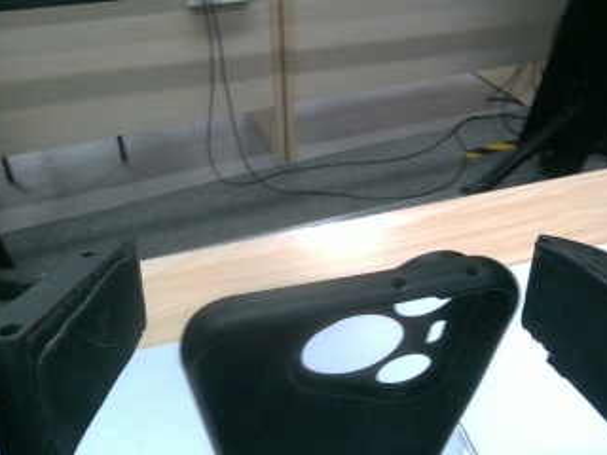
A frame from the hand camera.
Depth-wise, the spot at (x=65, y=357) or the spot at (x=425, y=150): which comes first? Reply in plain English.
Should be the spot at (x=65, y=357).
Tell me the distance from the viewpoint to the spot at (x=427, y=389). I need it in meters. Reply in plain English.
The camera is 0.12 m from the spot at (x=427, y=389).
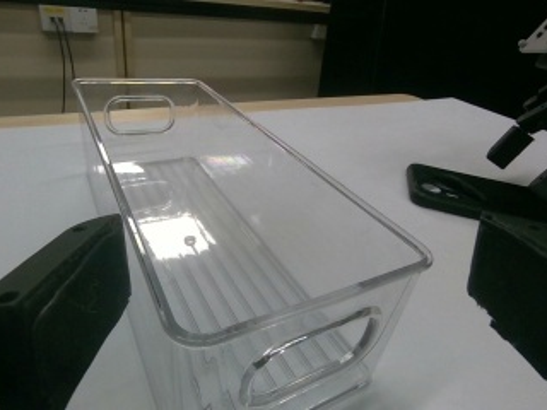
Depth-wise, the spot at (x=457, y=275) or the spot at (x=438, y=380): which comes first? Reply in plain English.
Should be the spot at (x=438, y=380).
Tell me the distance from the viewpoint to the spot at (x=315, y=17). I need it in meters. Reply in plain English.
The camera is 1.34 m from the spot at (x=315, y=17).
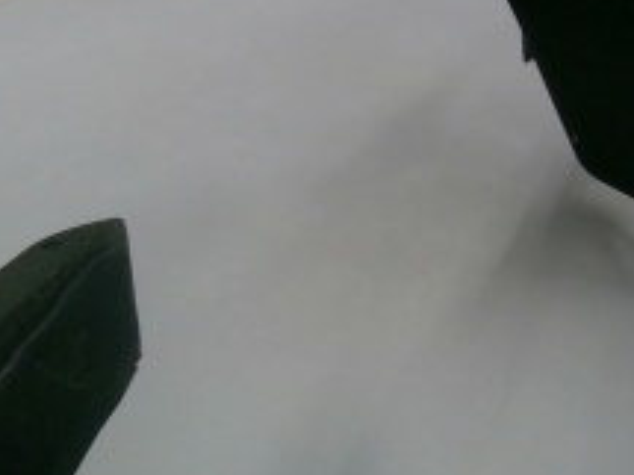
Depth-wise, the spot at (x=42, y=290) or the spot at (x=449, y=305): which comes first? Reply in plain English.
Should be the spot at (x=42, y=290).
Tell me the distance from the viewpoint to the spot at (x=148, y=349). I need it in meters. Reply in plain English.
The camera is 0.21 m from the spot at (x=148, y=349).
